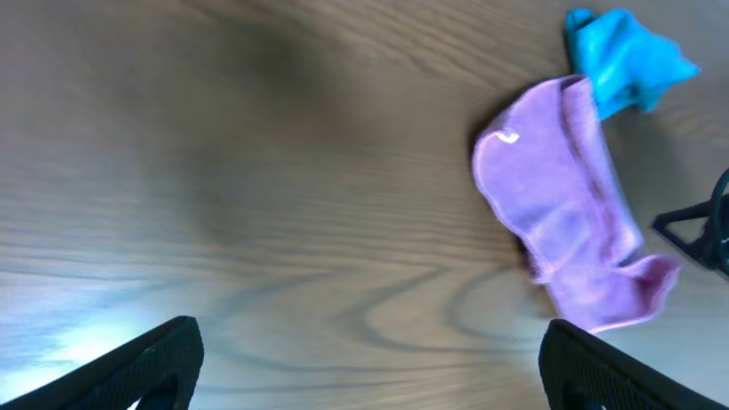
Operator: Is the spot at (286, 88) more than 20 centimeters from where the picture was taken?
Robot: yes
Operator: Is the spot at (330, 321) more than 20 centimeters from where the picture was taken?
Robot: yes
Operator: Is the spot at (50, 60) more than 10 centimeters from where the picture was taken?
Robot: yes
Operator: Is the spot at (707, 292) more than 30 centimeters from where the picture was taken?
Robot: yes
Operator: Is the spot at (319, 366) more than 50 centimeters from where the picture was taken?
Robot: no
Operator: Is the spot at (108, 330) more than 10 centimeters from where the picture was taken?
Robot: yes
Operator: Along the viewing direction, how far away is the spot at (443, 23)?
Robot: about 35.2 centimeters
Operator: If you stretched a string from the spot at (443, 23) straight to the spot at (286, 88), how long would it be?
Robot: about 17.4 centimeters
